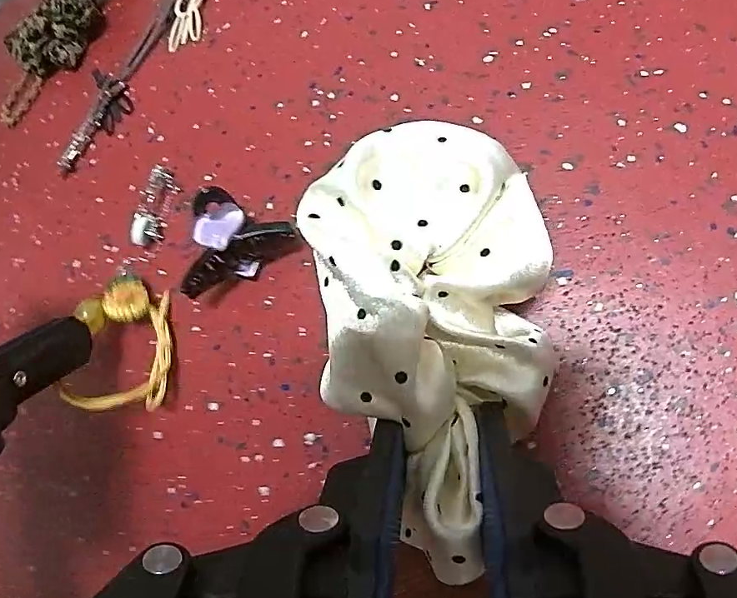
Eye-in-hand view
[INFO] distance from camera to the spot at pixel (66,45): 26.7 cm
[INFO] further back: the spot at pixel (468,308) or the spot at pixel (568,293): The spot at pixel (568,293)
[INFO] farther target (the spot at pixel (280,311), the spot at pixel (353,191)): The spot at pixel (280,311)
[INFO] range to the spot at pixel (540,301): 14.4 cm
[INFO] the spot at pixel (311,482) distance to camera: 15.7 cm
